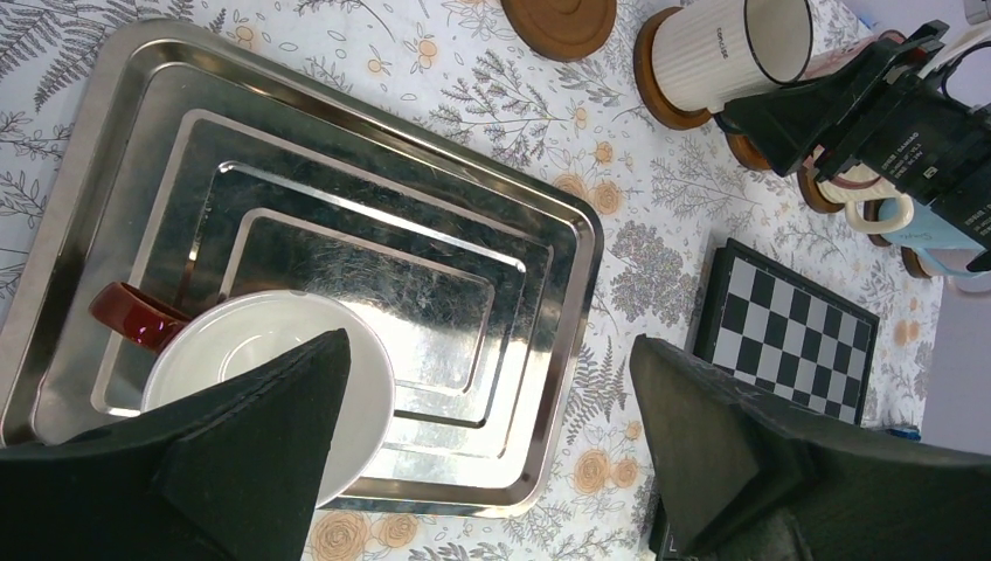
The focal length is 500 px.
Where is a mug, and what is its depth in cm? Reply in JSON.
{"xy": [730, 49], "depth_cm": 37.4}
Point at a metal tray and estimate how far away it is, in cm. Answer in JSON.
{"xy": [245, 184], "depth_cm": 30.0}
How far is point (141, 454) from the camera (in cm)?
6.3
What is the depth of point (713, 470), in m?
0.10
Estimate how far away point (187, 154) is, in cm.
28.5
